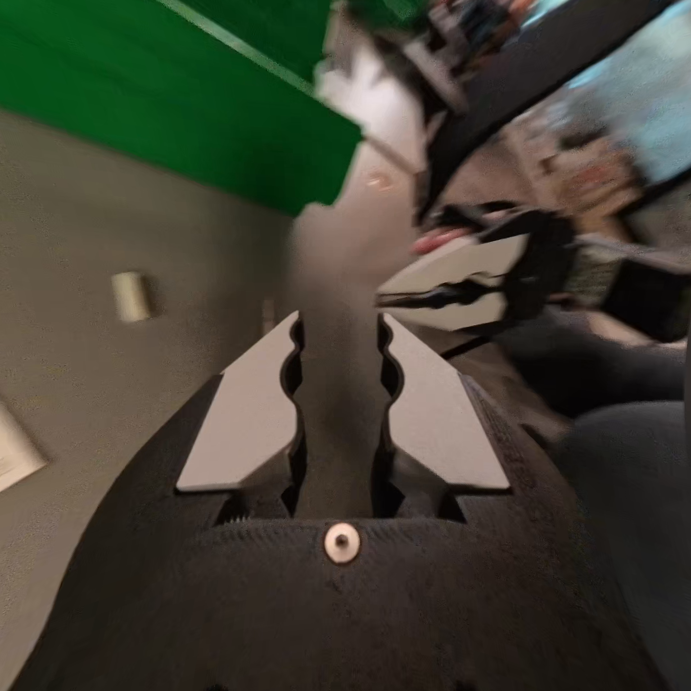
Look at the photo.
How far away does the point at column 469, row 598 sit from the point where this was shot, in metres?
0.044m.
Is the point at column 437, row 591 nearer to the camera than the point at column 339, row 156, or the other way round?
The point at column 437, row 591.
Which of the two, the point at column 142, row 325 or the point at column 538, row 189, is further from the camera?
The point at column 538, row 189.
